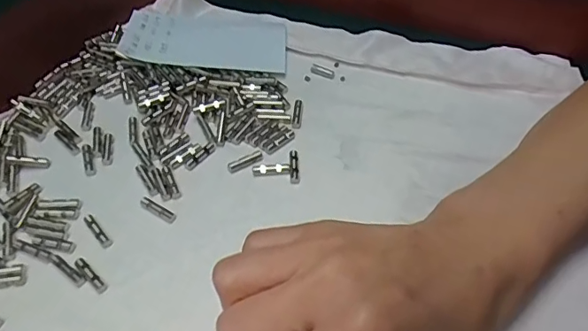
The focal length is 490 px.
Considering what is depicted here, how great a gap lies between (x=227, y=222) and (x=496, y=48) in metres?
0.217

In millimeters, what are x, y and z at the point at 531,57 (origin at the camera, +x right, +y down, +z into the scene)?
(158, -71, 328)

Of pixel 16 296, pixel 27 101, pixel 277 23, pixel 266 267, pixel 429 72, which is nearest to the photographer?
pixel 266 267

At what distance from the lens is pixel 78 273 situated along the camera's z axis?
0.226 metres

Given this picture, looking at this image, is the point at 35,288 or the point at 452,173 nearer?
the point at 35,288

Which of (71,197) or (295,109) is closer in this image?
(71,197)

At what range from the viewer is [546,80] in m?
0.315

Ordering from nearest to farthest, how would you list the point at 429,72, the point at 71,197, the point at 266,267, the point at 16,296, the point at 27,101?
the point at 266,267, the point at 16,296, the point at 71,197, the point at 27,101, the point at 429,72

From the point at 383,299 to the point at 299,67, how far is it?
193mm

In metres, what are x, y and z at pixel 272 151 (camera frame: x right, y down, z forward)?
(-0.012, -0.008, 0.275)

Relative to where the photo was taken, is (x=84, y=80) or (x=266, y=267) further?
(x=84, y=80)

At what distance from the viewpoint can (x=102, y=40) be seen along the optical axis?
330mm

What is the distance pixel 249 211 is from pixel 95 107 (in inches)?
4.78

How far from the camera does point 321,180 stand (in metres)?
0.266

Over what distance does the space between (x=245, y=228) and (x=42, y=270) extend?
0.095m

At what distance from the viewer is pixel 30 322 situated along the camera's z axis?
8.46 inches

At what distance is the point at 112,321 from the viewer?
0.216 metres

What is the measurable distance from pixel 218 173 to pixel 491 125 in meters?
0.160

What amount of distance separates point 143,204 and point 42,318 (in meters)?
0.068

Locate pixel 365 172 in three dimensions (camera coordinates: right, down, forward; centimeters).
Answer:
(3.9, 0.4, 27.0)

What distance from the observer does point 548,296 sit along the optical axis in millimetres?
221

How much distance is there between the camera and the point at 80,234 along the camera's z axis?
9.51 inches

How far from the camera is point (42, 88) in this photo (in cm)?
30.3
